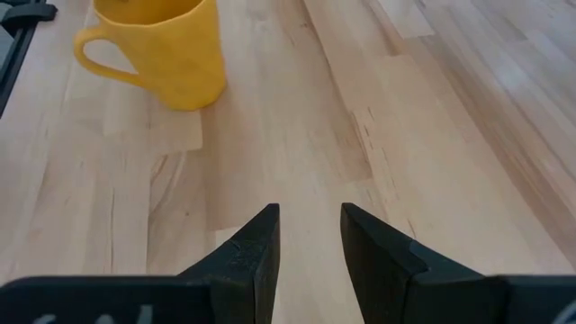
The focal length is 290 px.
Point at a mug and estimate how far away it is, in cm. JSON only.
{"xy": [163, 31], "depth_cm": 20.2}
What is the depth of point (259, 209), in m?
0.23
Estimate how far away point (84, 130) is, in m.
0.28
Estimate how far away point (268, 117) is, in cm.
27.9
